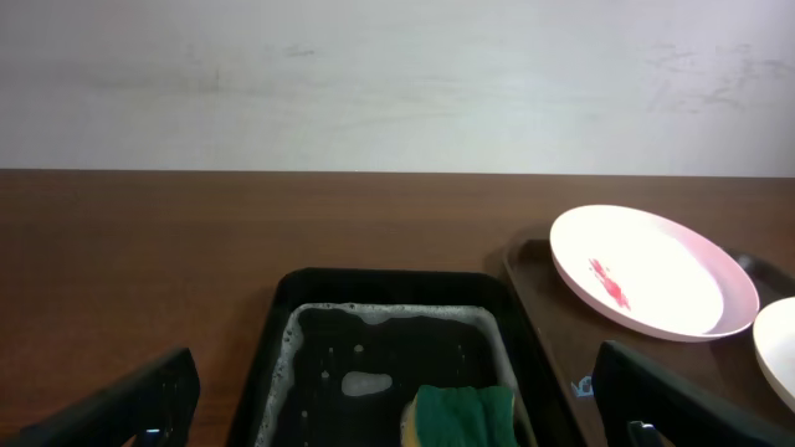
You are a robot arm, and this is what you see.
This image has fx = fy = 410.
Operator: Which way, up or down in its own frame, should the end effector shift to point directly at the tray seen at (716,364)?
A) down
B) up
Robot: A) down
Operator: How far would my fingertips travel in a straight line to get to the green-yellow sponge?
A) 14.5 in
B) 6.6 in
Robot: B) 6.6 in
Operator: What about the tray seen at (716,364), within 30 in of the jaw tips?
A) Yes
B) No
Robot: A) Yes
